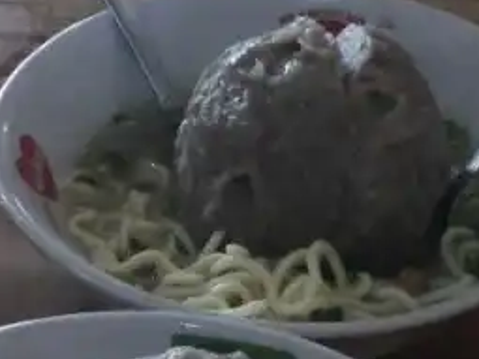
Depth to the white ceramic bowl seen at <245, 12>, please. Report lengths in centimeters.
Approximately 63.7 cm.
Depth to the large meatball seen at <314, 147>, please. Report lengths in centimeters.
Approximately 55.0 cm.
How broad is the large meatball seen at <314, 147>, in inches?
2.9 in wide.
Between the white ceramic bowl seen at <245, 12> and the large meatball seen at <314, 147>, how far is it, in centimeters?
Approximately 10.2 cm.
